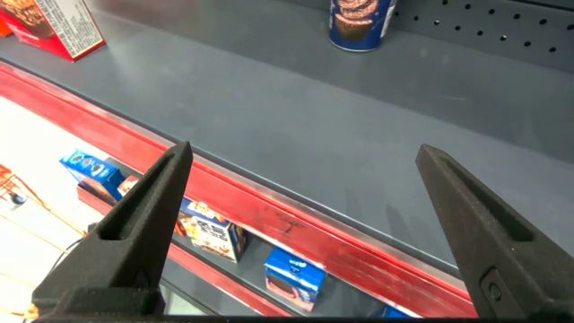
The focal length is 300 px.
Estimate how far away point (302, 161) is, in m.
0.275
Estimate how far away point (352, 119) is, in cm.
30.8
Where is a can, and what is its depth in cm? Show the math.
Position in the image: (360, 19)
Edge pixels: (329, 26), (387, 26)
Span in pixels = 387 - 329 = 58 px
True span ~ 7.0 cm
Distance from the camera = focal length * true span / span in pixels = 300 * 7.0 / 58 = 36.2 cm
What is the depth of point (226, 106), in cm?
31.0
